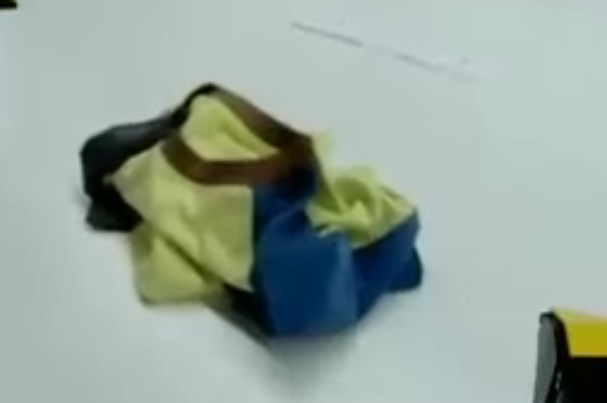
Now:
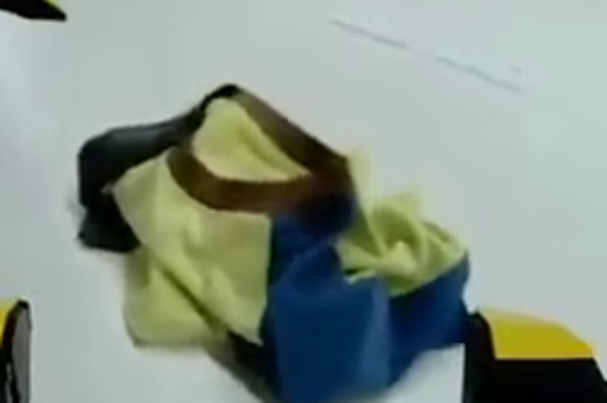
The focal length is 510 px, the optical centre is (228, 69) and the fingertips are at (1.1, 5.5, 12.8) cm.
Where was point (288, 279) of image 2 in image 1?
[268, 237]
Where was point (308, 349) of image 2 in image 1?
[289, 290]
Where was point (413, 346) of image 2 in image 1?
[374, 288]
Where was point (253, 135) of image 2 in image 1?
[231, 124]
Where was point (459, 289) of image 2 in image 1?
[410, 240]
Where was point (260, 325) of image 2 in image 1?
[249, 275]
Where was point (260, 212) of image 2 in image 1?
[241, 184]
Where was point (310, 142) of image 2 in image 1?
[280, 127]
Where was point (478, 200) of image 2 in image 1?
[436, 179]
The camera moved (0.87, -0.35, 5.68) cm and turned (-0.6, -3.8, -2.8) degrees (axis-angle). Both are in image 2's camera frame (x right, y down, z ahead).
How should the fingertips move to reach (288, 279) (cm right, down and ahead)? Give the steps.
Same point in image 1: (268, 237)
Lens distortion: too large to triangulate
Depth by eye ≈ 21.5 cm
Right of the camera ≈ 2.7 cm
Down from the camera ≈ 9.5 cm
From the fingertips = (right, down, depth) − fingertips = (2.7, 9.5, 21.5) − (1.1, 5.5, 12.8) = (1.6, 4.0, 8.7) cm
If I closed now, would that point be between the fingertips? no
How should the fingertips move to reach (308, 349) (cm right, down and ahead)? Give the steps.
Same point in image 1: (289, 290)
Lens distortion: too large to triangulate
Depth by eye ≈ 18.7 cm
Right of the camera ≈ 3.3 cm
Down from the camera ≈ 11.6 cm
From the fingertips = (right, down, depth) − fingertips = (3.3, 11.6, 18.7) − (1.1, 5.5, 12.8) = (2.2, 6.1, 5.9) cm
If I closed now, would that point be between the fingertips? no
